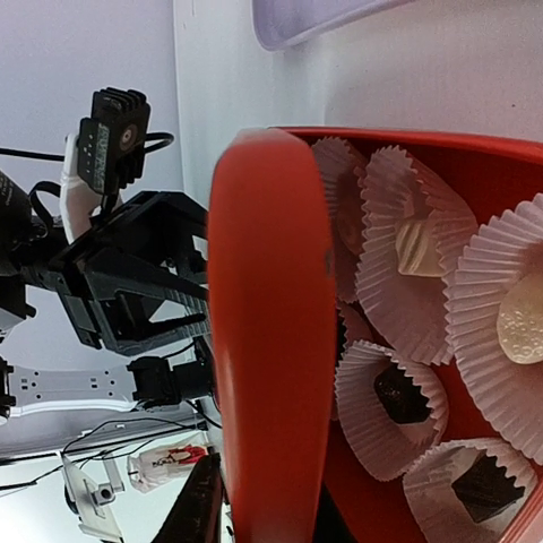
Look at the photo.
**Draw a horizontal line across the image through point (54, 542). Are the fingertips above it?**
Yes.

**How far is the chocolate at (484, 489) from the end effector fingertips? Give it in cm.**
10.8 cm.

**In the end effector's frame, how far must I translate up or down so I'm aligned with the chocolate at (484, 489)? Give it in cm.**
Down: 4.7 cm.

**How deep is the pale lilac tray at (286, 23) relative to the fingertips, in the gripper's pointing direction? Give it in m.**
0.220 m.

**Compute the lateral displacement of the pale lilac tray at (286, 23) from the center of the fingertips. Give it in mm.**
Right: 26 mm.

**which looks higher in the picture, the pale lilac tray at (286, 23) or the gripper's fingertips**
The pale lilac tray at (286, 23).

